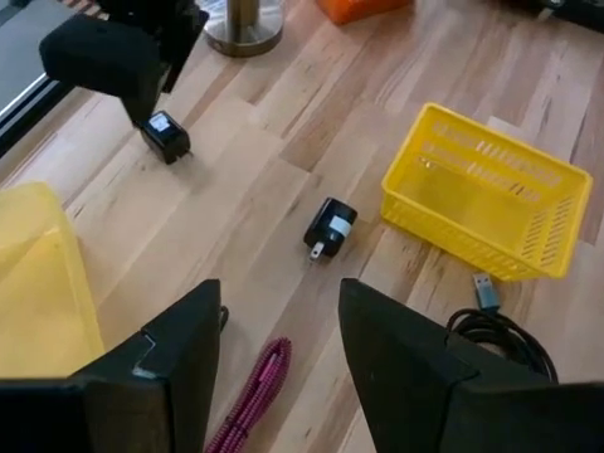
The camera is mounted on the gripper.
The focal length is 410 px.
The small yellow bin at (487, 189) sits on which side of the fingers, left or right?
Hmm, right.

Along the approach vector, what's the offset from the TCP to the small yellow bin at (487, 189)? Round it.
The small yellow bin at (487, 189) is 31 cm ahead.

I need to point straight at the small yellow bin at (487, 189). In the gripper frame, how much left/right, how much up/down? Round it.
The in-plane displacement from the gripper axis to the small yellow bin at (487, 189) amounts to 23 cm right and 5 cm down.

